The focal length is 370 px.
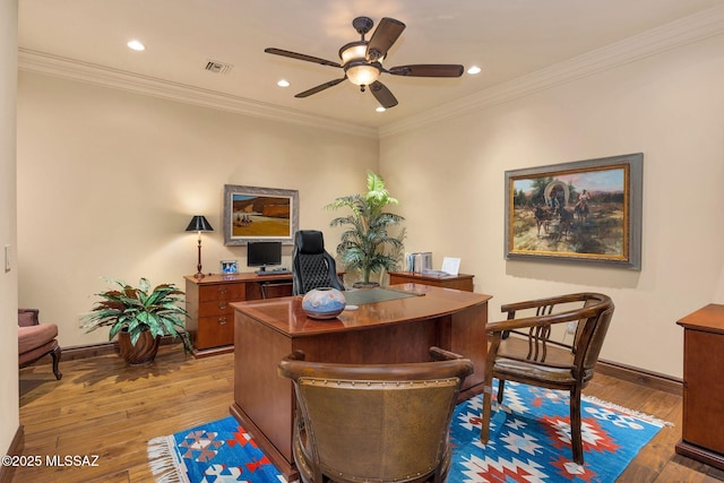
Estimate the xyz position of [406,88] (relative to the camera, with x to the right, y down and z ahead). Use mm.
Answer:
(516, -1765, 4301)

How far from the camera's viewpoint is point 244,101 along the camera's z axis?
185 inches

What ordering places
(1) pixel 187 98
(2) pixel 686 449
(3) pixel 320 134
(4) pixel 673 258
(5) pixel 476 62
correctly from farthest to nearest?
(3) pixel 320 134, (1) pixel 187 98, (5) pixel 476 62, (4) pixel 673 258, (2) pixel 686 449

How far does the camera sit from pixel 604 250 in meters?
3.39

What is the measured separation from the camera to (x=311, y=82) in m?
4.12

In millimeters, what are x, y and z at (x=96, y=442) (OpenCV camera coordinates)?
(-1630, 1238, 2287)

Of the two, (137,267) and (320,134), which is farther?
(320,134)

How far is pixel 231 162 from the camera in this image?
4.70m

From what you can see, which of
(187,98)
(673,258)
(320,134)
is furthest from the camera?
(320,134)

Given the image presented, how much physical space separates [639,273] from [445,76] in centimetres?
237

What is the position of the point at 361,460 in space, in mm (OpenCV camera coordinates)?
(-2, 721, 1223)

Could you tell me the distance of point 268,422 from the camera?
2.19 m

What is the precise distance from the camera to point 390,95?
2973 mm

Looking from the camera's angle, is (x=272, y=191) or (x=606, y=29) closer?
(x=606, y=29)

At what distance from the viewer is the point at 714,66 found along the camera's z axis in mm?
2830

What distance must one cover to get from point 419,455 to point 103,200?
4.09m

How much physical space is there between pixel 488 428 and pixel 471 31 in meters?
2.97

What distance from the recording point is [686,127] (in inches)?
116

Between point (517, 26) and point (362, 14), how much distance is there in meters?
1.26

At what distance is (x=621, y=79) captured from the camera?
330cm

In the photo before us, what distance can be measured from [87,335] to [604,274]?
5126mm

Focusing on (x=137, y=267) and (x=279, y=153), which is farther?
(x=279, y=153)

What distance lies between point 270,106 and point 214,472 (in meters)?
4.22
